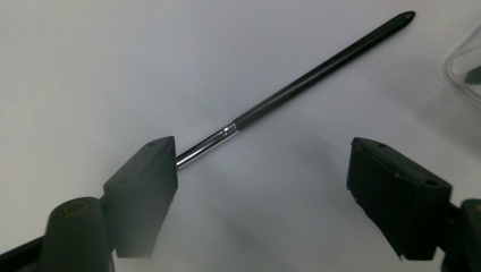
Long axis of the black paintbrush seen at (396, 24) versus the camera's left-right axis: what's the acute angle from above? 32°.
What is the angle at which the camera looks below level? 80°.
